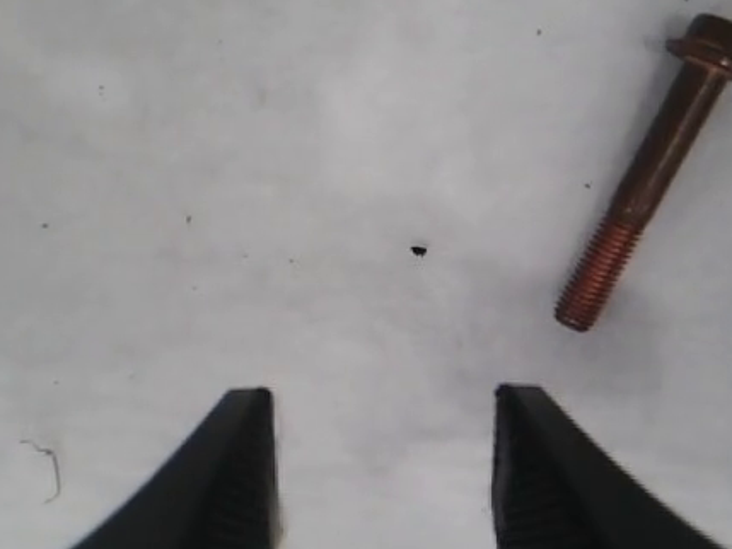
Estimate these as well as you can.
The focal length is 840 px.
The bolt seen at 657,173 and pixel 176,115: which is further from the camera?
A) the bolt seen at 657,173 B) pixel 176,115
B) pixel 176,115
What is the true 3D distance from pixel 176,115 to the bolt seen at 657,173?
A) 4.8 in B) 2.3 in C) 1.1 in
A) 4.8 in
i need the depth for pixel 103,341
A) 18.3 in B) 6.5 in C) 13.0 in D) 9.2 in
D) 9.2 in
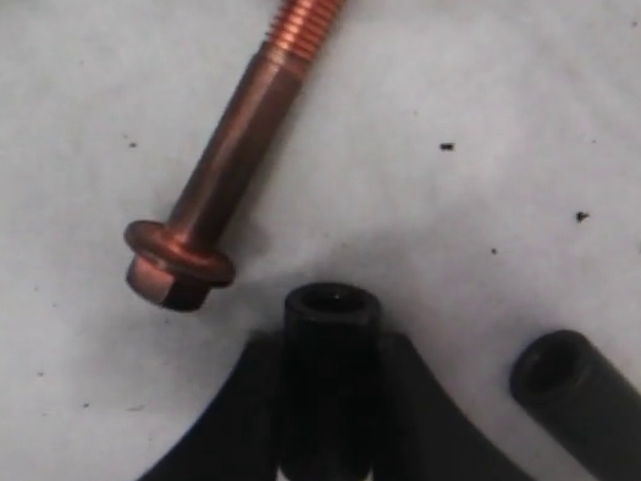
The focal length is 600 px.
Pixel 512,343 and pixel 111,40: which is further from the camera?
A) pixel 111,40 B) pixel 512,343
B) pixel 512,343
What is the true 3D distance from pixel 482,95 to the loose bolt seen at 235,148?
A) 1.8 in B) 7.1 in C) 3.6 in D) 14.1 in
A) 1.8 in
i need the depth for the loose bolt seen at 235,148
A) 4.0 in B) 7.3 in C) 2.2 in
A) 4.0 in
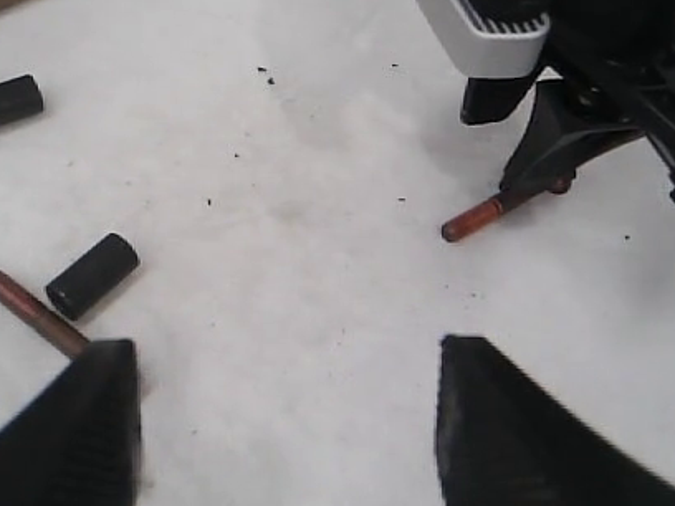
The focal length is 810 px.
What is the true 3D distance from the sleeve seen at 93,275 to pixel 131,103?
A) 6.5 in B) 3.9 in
B) 3.9 in
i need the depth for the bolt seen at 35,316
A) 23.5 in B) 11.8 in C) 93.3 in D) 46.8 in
B) 11.8 in
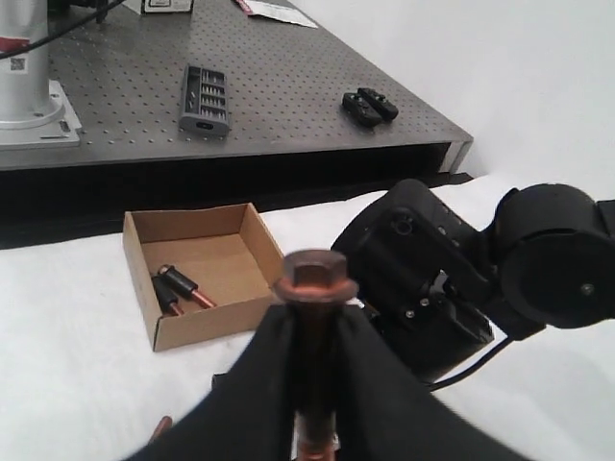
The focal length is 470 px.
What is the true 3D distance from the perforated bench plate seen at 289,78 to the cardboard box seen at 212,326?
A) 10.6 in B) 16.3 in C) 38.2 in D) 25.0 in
D) 25.0 in
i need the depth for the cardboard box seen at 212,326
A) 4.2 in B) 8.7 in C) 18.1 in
C) 18.1 in
